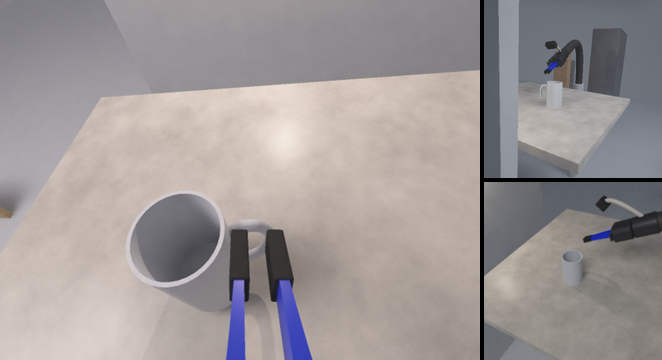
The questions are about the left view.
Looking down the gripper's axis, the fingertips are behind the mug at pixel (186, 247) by 10cm.
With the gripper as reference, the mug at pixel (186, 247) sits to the left.
